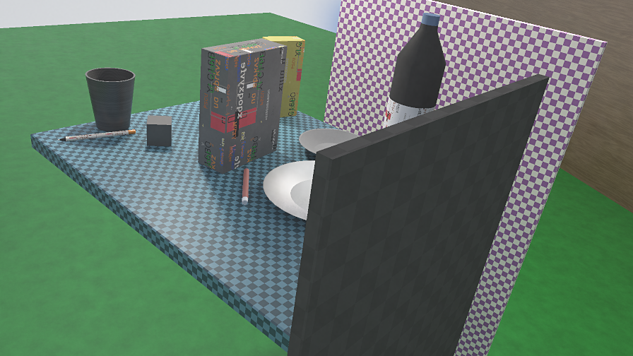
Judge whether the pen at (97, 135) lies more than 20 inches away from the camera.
yes
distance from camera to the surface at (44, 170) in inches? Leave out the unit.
103.0
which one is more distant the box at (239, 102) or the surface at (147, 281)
surface at (147, 281)
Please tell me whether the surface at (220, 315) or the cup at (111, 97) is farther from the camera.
surface at (220, 315)
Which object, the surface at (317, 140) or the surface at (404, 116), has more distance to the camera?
surface at (317, 140)
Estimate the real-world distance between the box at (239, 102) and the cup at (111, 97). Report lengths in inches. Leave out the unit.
10.9
